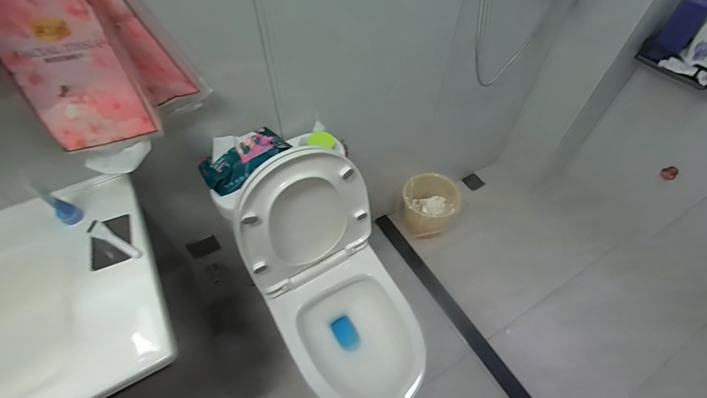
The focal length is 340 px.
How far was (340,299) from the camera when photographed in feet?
3.937

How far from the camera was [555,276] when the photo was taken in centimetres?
153.2

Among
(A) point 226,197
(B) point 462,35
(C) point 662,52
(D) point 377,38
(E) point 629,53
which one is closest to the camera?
(A) point 226,197

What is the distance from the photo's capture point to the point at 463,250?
160.7cm

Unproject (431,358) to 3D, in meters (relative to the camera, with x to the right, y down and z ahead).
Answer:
(0.310, 0.638, 1.364)

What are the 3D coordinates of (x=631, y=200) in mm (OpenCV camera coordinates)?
(1276, 8, 1567)

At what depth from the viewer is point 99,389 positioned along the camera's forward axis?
1.722 feet

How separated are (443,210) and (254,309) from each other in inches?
35.42

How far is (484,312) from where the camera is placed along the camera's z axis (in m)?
1.456

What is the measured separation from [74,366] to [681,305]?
205.7 cm

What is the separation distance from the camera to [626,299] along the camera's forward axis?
1.475 m

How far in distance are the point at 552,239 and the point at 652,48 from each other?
0.833m

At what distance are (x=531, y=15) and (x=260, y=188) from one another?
110.2cm

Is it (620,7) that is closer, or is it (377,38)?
(377,38)

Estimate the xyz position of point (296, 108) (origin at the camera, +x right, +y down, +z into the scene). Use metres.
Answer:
(-0.162, -0.255, 0.963)

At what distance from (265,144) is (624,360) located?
1.588 m

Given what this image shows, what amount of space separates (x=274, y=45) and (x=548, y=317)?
1469mm

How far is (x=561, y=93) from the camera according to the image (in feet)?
4.810

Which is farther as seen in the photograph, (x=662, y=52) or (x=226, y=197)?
(x=662, y=52)

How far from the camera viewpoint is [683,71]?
1194mm

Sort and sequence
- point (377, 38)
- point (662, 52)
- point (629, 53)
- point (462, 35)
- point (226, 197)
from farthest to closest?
point (629, 53) → point (662, 52) → point (462, 35) → point (377, 38) → point (226, 197)

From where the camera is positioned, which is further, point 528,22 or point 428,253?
point 428,253

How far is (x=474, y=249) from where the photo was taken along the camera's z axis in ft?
5.282
